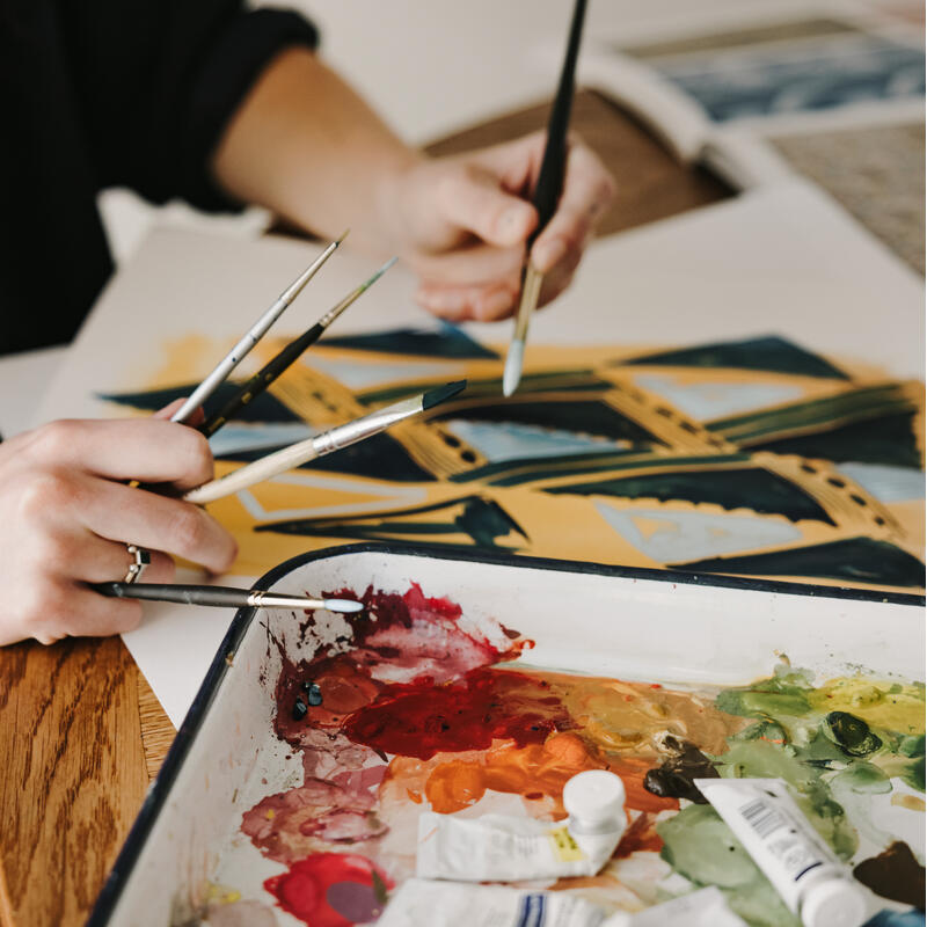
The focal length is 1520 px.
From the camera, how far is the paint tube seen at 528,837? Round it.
51 centimetres
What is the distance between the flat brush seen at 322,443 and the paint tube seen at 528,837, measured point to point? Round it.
15 centimetres
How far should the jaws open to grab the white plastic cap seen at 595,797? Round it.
2 centimetres
